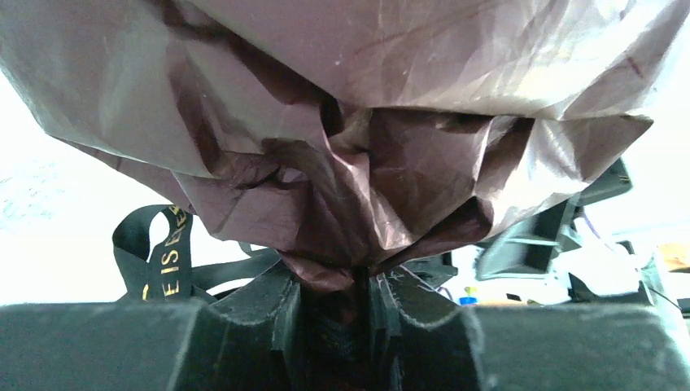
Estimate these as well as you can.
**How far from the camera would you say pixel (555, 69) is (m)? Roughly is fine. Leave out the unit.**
0.07

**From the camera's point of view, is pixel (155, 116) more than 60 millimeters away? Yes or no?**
yes

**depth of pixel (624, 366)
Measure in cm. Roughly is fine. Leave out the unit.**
3

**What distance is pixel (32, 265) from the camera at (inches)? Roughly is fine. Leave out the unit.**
10

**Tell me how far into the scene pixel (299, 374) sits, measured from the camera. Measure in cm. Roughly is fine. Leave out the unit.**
9

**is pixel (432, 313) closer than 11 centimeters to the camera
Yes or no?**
yes

